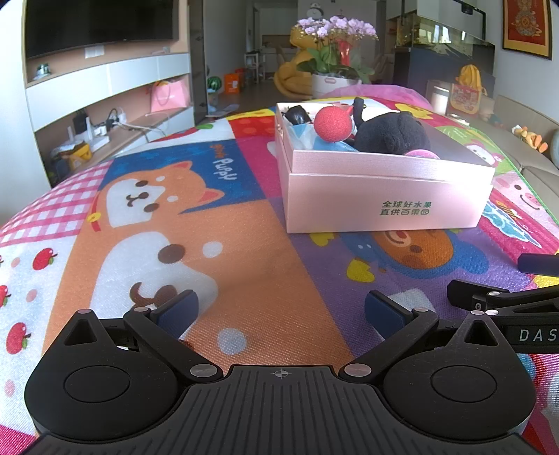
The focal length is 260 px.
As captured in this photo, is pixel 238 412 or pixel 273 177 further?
pixel 273 177

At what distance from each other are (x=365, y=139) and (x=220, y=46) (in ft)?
13.633

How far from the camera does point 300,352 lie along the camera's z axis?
0.418 ft

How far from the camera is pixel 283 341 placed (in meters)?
0.133

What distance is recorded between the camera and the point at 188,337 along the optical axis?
0.132m

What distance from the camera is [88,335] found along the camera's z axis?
0.073 meters

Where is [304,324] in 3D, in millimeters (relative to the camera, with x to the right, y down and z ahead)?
(14, 53, 141)

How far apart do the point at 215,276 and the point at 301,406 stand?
0.431 ft

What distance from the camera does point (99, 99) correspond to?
0.988m

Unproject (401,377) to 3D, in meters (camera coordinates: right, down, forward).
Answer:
(0.031, 0.037, 0.054)

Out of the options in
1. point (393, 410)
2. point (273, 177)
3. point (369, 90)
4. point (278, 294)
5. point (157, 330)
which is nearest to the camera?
point (393, 410)

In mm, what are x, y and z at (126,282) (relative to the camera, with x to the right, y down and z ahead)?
(-109, 37, 161)

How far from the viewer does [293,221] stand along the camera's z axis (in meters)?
0.196

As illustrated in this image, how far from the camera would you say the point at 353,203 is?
0.617 feet

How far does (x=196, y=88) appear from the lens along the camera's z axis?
84.20 inches

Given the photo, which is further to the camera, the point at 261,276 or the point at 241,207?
the point at 241,207

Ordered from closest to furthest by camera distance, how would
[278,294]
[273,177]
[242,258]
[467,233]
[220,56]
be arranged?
[278,294] < [242,258] < [467,233] < [273,177] < [220,56]

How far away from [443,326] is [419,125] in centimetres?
21.8

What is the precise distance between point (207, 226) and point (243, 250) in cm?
4.5

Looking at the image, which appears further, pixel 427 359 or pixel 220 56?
pixel 220 56

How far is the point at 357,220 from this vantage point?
0.649 ft

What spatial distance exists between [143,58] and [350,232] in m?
1.760

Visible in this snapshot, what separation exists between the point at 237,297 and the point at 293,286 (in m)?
0.036
